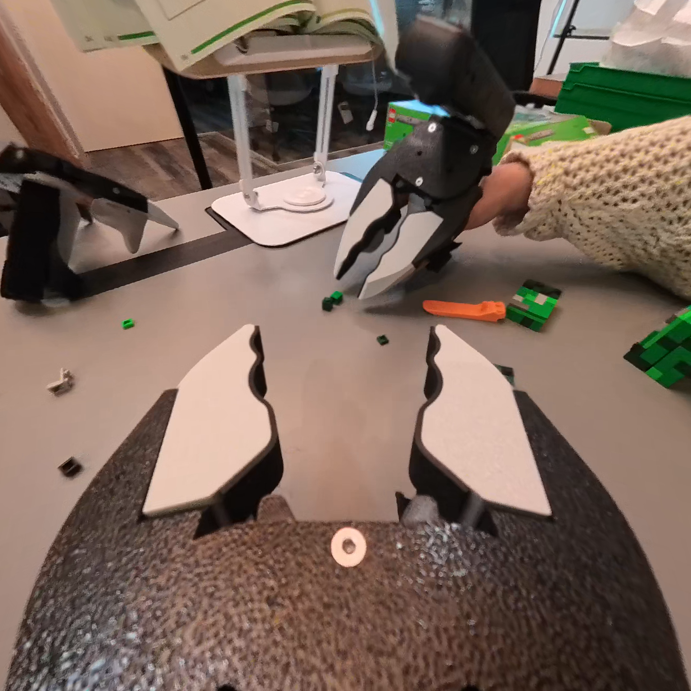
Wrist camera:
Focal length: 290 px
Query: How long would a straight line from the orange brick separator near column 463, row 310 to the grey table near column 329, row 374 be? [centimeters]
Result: 14.1 centimeters
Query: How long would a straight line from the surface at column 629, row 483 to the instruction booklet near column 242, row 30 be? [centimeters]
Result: 40.2 centimeters
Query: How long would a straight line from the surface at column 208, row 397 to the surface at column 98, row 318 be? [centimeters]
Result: 25.4 centimeters
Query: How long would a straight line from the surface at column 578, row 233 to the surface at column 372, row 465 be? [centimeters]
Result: 29.1 centimeters
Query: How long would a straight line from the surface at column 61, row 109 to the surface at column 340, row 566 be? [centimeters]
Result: 387.9 centimeters
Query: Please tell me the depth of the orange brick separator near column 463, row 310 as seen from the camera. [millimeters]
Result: 268 millimeters
